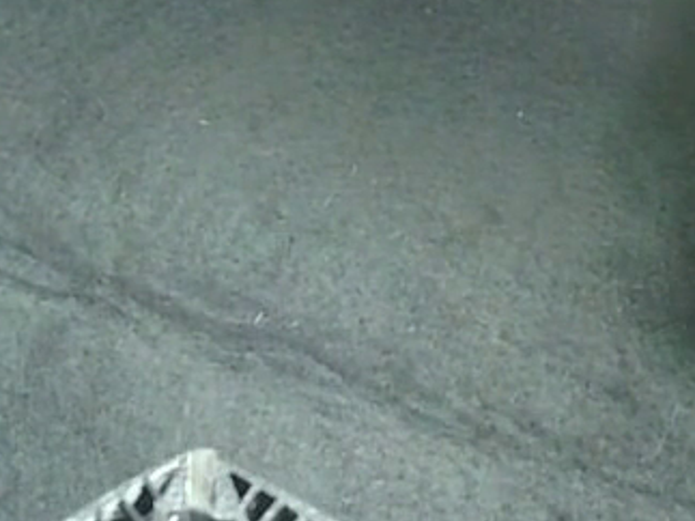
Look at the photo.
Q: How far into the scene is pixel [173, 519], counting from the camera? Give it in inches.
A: about 4.3 in
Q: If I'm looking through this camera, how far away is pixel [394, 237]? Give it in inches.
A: about 8.4 in
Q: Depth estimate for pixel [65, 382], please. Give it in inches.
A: about 7.0 in
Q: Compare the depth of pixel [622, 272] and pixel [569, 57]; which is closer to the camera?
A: pixel [622, 272]
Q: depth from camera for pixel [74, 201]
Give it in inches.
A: about 7.8 in
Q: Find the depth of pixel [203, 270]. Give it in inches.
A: about 7.7 in
